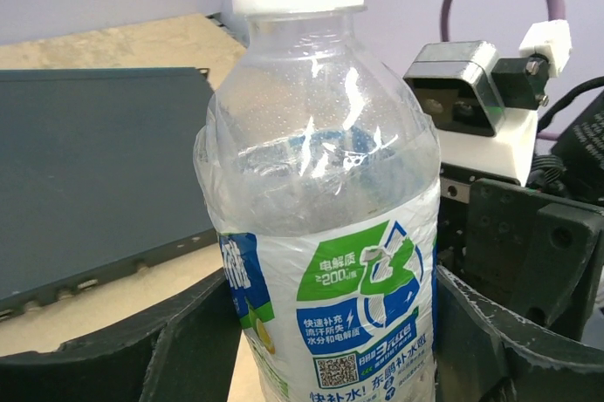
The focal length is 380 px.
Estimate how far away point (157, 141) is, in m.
0.476
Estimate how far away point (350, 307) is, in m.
0.093
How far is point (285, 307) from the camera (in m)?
0.091
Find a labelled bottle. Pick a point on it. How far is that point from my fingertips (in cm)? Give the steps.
Where the fingertips would meet: at (338, 271), depth ≈ 14.8 cm
Labelled bottle: at (323, 216), depth ≈ 8.1 cm
Ahead = object depth - fingertip depth = 8.1 - 14.8 = -6.7 cm
Right of the fingertips ≈ 0.0 cm
Down from the fingertips ≈ -2.3 cm
Distance = √(ahead² + right² + down²) = √((-6.7)² + 0.0² + (-2.3)²) = 7.1 cm
